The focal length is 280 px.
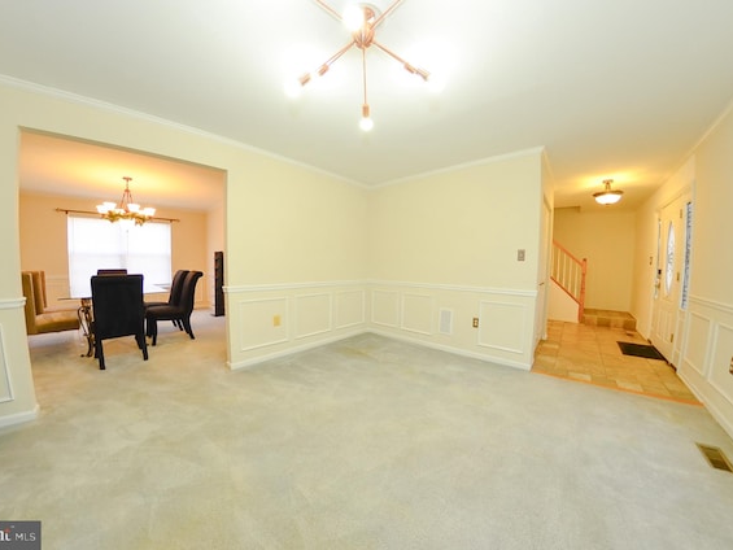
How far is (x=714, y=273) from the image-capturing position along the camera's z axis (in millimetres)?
2393

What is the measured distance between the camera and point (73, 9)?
1432mm

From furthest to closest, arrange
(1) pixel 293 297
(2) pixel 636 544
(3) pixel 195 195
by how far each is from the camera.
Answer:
1. (3) pixel 195 195
2. (1) pixel 293 297
3. (2) pixel 636 544

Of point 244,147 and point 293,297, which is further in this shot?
point 293,297

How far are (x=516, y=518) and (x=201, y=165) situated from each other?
3.61 meters

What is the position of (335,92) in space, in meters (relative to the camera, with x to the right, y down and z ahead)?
(-0.23, -1.35, 2.07)

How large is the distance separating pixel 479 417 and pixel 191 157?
3.49m

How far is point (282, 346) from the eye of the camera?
356 centimetres

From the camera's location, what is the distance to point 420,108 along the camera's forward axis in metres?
2.29

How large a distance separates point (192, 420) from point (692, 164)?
5468 mm

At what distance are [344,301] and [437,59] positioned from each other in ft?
10.8

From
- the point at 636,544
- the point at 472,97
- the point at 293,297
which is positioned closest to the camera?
the point at 636,544

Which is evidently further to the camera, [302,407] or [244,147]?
[244,147]

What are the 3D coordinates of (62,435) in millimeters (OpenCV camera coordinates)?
(-2075, 1096, 1918)

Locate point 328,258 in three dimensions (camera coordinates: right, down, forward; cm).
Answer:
(-56, -24, 414)

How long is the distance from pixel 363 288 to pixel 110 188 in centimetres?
485

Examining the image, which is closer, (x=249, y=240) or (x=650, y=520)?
(x=650, y=520)

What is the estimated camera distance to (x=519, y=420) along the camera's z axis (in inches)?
84.3

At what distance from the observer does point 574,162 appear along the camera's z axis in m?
3.46

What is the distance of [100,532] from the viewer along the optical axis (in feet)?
4.06

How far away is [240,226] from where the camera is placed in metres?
3.10

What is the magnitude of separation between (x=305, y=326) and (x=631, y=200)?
6.34 meters

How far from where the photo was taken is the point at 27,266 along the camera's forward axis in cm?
535
